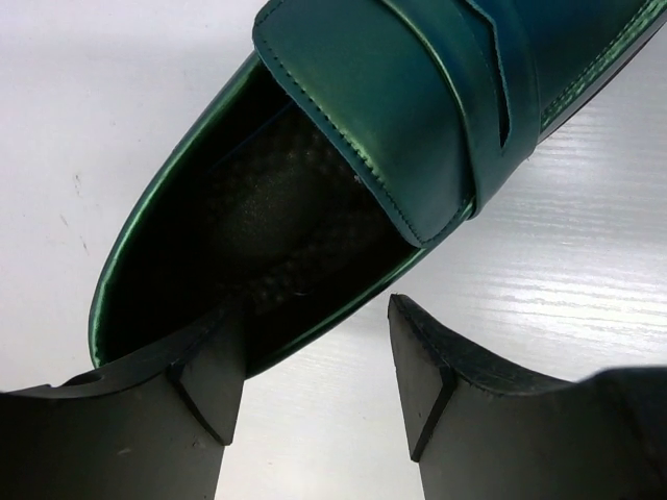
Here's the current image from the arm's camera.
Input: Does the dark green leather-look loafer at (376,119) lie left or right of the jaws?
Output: right
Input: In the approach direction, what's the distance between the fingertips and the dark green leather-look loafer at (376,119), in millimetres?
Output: 7
